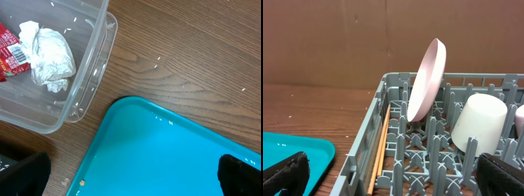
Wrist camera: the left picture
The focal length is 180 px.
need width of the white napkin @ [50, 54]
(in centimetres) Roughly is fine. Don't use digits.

Six centimetres.

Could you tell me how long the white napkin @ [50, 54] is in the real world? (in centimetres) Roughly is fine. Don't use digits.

Ten centimetres.

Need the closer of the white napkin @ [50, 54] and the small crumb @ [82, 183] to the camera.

The white napkin.

